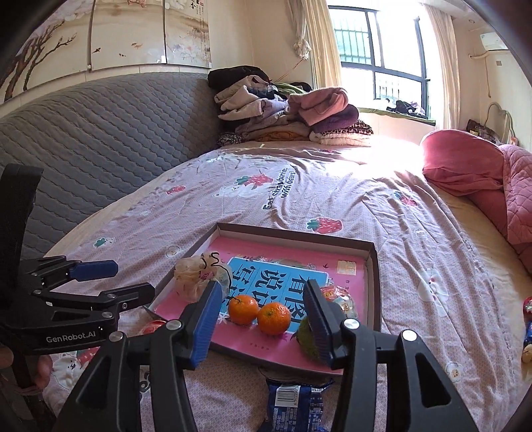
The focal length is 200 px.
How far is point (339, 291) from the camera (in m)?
0.199
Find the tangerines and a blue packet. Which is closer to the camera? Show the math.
Tangerines: pixel (243, 309), depth ≈ 23.3 cm
Blue packet: pixel (296, 405), depth ≈ 13.2 cm
Comparison: 13.2 < 23.3
Closer to the camera: blue packet
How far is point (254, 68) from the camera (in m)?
1.107
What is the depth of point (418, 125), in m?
1.817
